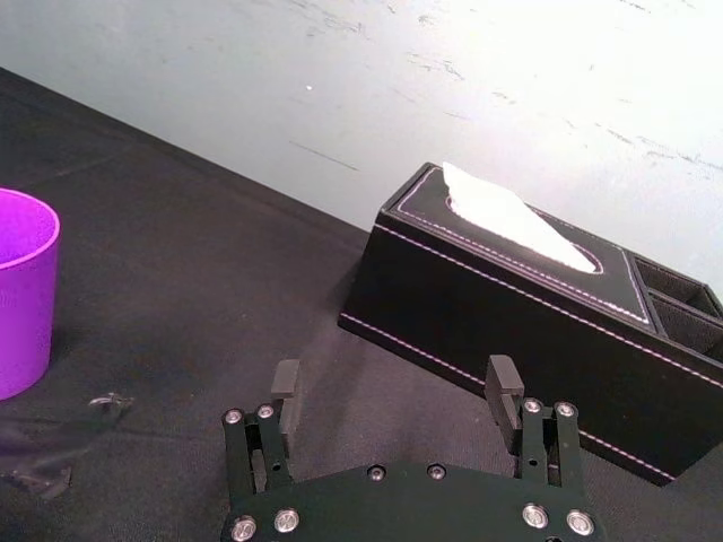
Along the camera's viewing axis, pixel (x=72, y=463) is 190 mm out.
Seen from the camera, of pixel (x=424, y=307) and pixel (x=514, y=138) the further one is pixel (x=514, y=138).
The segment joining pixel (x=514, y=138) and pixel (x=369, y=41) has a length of 236 mm.
